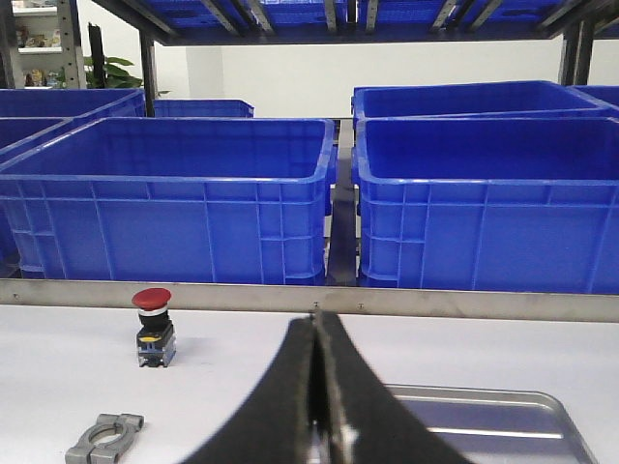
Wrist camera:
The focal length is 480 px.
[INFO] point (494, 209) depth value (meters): 0.545
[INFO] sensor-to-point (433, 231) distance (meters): 0.565
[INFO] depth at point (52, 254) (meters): 0.632
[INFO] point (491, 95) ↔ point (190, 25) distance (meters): 1.618
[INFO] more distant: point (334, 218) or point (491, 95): point (491, 95)
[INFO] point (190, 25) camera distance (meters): 2.216
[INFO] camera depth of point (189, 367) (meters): 0.499
